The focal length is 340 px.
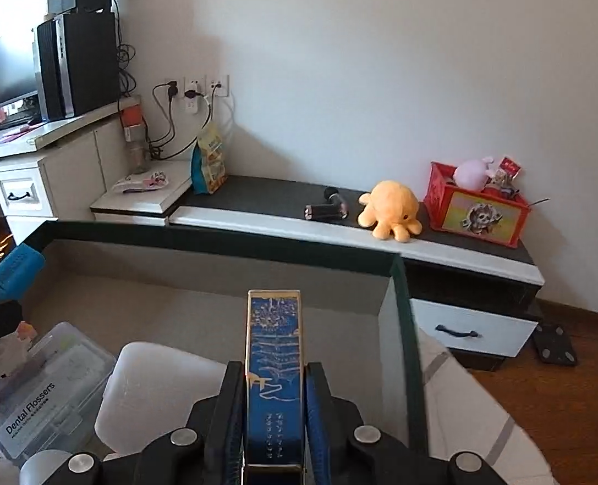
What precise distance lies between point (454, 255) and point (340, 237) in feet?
1.110

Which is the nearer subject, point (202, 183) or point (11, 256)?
point (11, 256)

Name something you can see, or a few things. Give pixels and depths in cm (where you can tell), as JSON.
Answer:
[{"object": "clear flosser case", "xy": [43, 401]}, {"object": "slim blue-and-gold box", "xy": [273, 352], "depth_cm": 11.0}]

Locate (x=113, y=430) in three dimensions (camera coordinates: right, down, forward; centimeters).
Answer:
(-6.7, 6.7, 9.5)

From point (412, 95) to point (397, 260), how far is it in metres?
0.995

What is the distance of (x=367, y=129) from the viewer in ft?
3.593

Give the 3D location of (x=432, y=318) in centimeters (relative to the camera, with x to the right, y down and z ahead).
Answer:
(41.1, 22.1, 96.5)

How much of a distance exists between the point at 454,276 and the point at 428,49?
73.4 centimetres

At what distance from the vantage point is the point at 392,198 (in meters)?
0.923

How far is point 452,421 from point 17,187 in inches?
45.44

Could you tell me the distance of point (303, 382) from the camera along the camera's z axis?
103mm

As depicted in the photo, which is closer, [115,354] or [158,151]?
[115,354]

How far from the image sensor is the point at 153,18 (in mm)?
957

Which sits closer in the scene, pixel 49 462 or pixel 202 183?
pixel 49 462

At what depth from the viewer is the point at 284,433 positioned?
0.292ft

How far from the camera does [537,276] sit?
87.2 centimetres

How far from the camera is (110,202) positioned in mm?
979

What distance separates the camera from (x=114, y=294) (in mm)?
233
